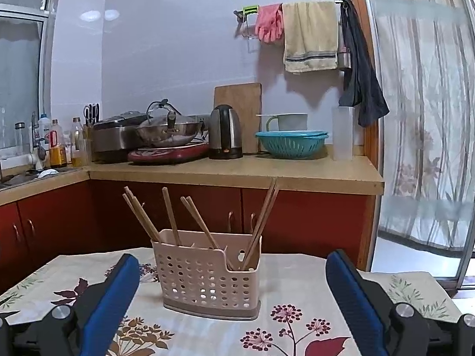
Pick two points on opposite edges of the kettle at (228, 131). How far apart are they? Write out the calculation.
Real size ≈ 13.4 cm
Endpoints: (209, 131), (240, 131)
Size in pixels = 240 - 209 = 31 px
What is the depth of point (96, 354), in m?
0.064
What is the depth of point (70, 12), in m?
1.279
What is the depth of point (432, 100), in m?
1.056
